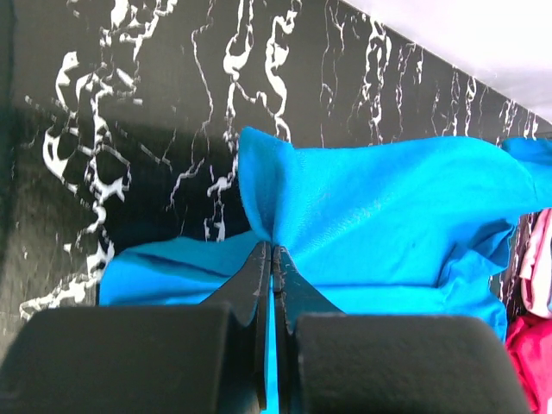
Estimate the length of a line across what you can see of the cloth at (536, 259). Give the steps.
Real size ≈ 17.6 cm
Endpoints: (536, 223), (536, 314)
Size in pixels = 314 − 223 = 91 px
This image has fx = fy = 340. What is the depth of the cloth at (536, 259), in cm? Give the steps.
Depth = focal length × real size ÷ size in pixels = 340 × 17.6 ÷ 91 = 65.8 cm
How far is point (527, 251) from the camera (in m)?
0.647
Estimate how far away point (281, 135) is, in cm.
30.6
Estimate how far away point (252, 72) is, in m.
0.284
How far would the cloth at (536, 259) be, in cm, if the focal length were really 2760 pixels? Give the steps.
Depth = focal length × real size ÷ size in pixels = 2760 × 17.6 ÷ 91 = 533.8 cm
